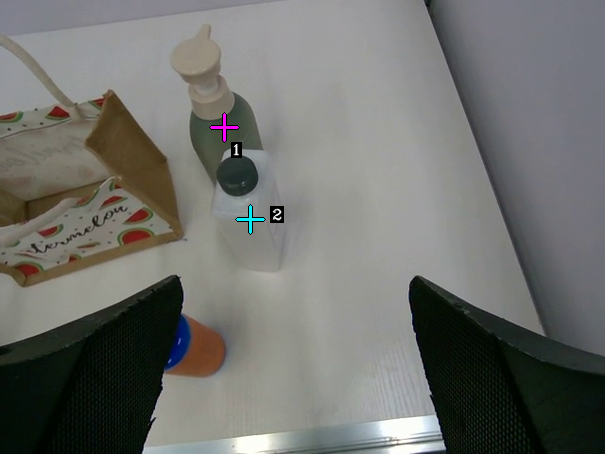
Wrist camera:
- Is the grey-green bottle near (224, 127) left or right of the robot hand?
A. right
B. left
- B
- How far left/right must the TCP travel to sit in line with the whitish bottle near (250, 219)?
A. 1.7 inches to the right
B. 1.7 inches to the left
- B
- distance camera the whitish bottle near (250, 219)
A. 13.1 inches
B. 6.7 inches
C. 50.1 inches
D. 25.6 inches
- A
